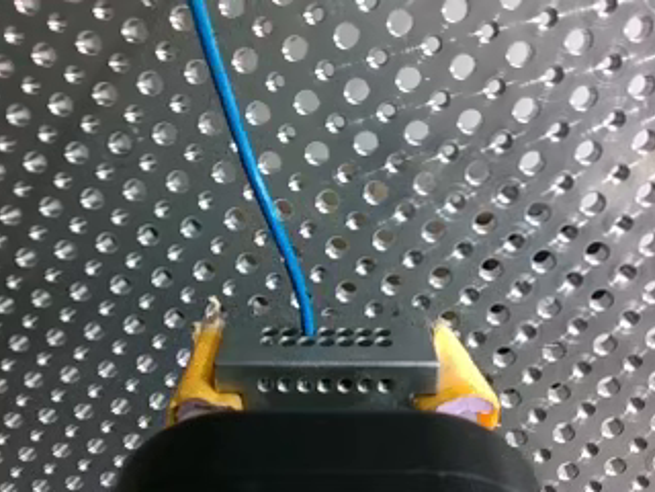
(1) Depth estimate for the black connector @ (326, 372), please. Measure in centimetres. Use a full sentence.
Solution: The black connector @ (326, 372) sits 11.1 cm from the camera.
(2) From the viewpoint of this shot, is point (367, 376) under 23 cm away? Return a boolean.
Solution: true
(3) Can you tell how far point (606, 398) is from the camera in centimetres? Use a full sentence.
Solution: The distance between the camera and point (606, 398) comes out to 26.3 cm.
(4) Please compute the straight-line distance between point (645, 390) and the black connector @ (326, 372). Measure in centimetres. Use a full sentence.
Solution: The actual distance between point (645, 390) and the black connector @ (326, 372) is close to 20.4 cm.
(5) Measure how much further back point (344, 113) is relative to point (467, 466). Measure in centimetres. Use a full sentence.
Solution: Taking point (467, 466) as the reference, point (344, 113) is farther away by 16.1 cm.
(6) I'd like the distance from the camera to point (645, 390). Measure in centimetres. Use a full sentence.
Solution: Along the camera's viewing axis, point (645, 390) is 26.0 cm out.
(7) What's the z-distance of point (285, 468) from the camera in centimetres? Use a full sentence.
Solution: Point (285, 468) lies at roughly 7.9 cm from the camera.
